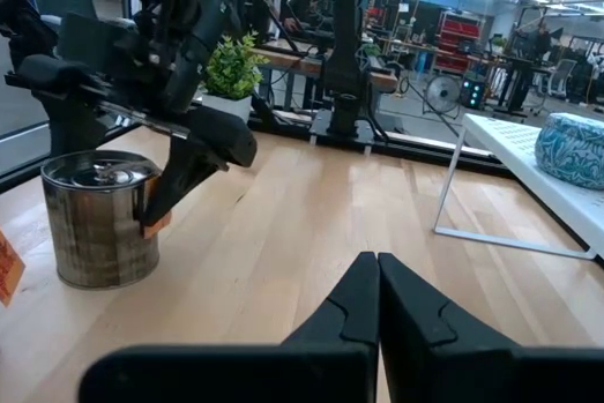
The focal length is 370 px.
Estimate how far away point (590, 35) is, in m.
3.552
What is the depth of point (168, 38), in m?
0.279
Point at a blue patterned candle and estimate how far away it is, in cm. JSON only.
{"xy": [588, 150], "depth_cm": 23.8}
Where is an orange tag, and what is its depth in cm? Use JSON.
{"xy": [0, 265], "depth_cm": 21.1}
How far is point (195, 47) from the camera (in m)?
0.293
